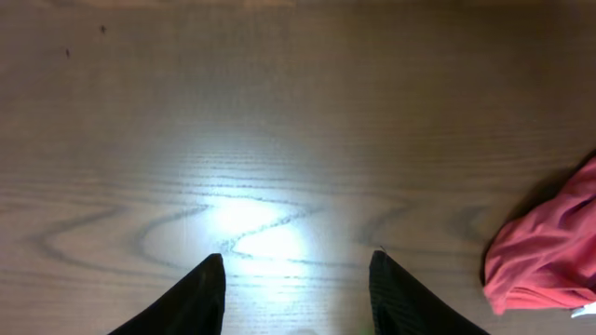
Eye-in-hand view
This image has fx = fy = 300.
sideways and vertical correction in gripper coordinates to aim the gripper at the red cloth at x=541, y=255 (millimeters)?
226 millimetres right, then 118 millimetres down

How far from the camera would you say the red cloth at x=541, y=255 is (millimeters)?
approx. 275 millimetres

